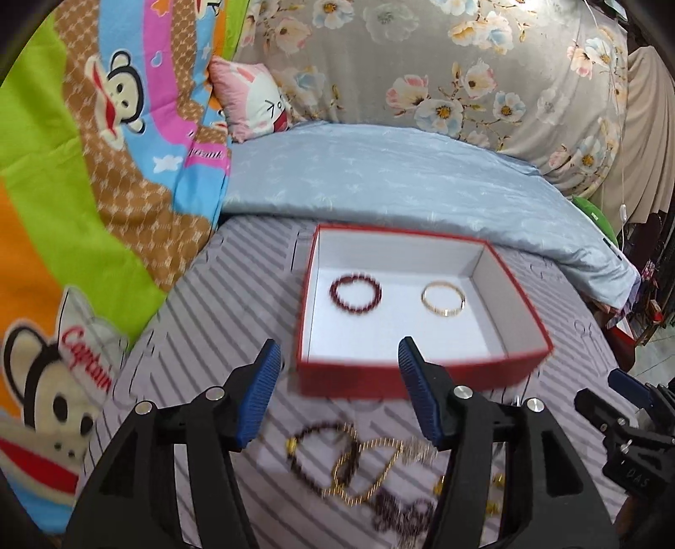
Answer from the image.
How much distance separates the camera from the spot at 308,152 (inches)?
approximately 25.8 inches
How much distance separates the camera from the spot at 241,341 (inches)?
approximately 9.5 inches
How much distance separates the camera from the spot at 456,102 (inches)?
approximately 34.0 inches
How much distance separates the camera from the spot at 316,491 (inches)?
approximately 5.6 inches
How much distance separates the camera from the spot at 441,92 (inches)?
approximately 33.1 inches
